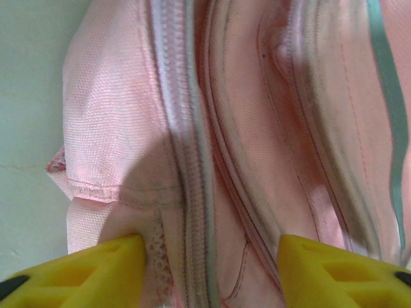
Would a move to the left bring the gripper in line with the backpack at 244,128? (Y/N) N
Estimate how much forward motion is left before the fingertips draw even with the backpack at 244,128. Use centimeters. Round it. 4 cm
